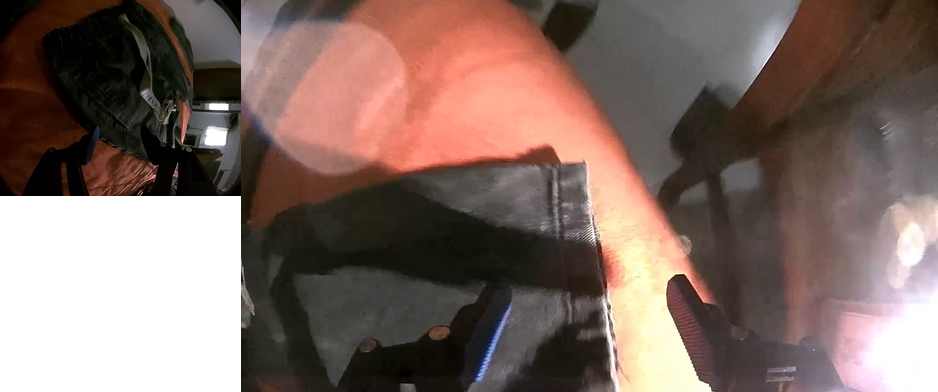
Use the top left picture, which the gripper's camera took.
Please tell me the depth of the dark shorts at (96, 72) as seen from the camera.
approximately 13 centimetres

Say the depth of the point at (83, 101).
approximately 12 centimetres

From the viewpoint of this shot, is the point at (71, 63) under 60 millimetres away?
no

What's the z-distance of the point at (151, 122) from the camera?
approximately 25 centimetres

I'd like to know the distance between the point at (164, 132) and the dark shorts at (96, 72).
approximately 30 centimetres

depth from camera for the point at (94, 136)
approximately 10 centimetres

